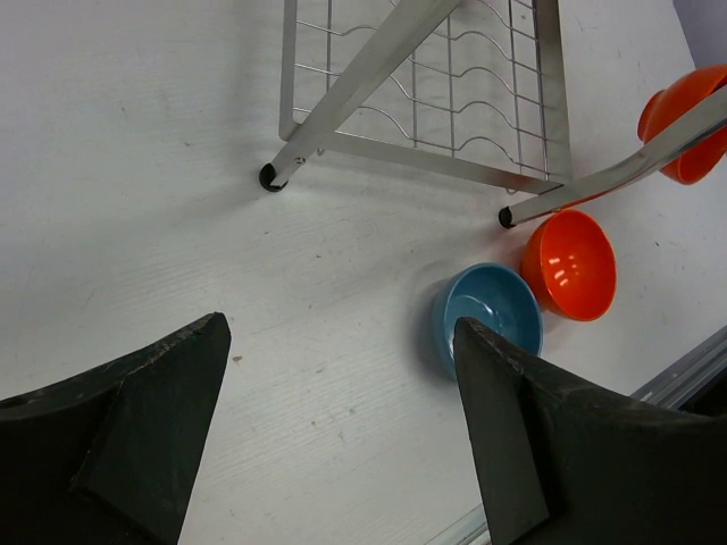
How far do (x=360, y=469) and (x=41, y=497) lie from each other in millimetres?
330

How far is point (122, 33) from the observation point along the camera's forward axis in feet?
1.09

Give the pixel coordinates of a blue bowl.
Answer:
[492, 317]

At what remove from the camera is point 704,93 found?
37.8 cm

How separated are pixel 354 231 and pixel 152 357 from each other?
0.30 metres

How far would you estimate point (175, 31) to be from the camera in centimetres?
35.1

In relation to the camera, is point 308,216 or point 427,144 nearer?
point 308,216

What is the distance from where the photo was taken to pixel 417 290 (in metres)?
0.42

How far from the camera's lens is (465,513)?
1.327ft

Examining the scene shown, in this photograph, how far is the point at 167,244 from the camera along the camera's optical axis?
12.80 inches

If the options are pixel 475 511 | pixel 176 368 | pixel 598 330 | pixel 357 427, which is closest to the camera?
pixel 176 368

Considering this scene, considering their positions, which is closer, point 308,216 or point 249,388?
point 249,388

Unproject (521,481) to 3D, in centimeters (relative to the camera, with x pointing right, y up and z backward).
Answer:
(3.3, -4.1, -8.7)

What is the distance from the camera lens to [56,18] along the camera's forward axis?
314 mm

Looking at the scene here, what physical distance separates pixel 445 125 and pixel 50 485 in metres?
0.46

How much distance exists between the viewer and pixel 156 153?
0.33 m

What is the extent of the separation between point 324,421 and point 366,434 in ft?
0.13

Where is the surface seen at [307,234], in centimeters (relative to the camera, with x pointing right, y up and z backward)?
(-4.0, 3.6, -37.6)
